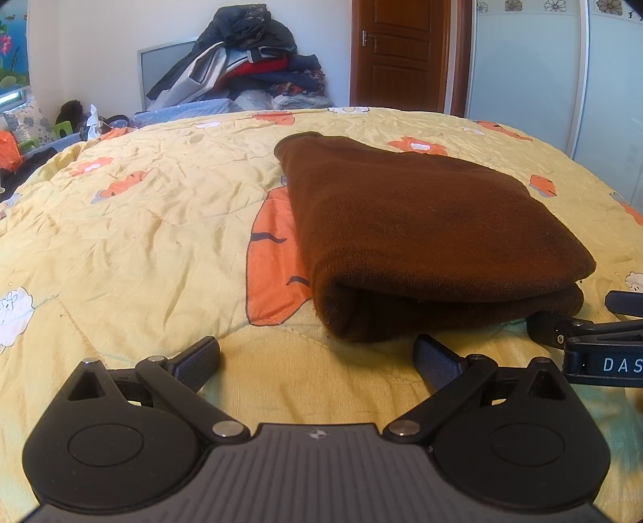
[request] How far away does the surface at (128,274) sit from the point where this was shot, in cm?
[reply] 19 centimetres
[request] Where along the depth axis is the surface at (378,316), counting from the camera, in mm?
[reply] 130 millimetres
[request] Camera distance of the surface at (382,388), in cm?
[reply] 13 centimetres
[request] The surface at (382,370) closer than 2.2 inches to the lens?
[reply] no
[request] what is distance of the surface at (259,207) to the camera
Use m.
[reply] 0.25 metres
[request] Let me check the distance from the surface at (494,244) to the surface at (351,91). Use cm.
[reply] 229 centimetres
